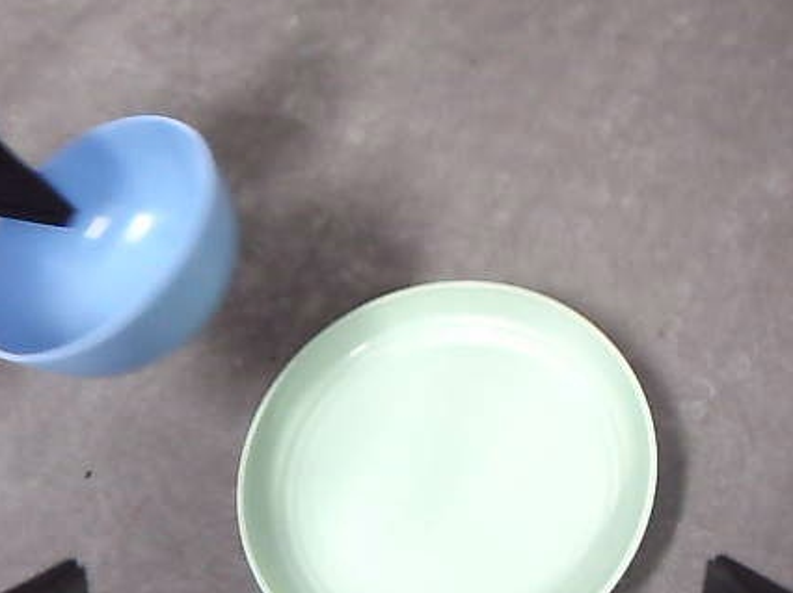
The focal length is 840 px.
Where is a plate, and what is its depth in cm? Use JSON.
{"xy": [449, 473], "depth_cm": 41.4}
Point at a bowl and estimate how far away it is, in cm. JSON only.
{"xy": [110, 248], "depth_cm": 43.4}
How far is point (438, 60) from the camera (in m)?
0.56
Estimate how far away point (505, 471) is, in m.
0.41
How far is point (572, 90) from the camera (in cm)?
51.6
